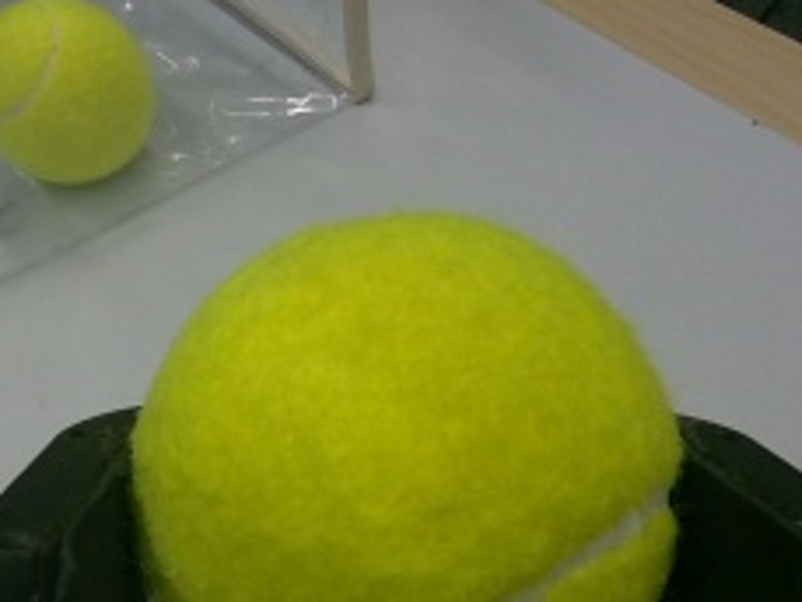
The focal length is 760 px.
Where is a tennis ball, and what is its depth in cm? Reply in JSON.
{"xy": [408, 449], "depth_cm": 7.1}
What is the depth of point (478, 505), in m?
0.071
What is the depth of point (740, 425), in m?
0.242
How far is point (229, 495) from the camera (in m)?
0.075
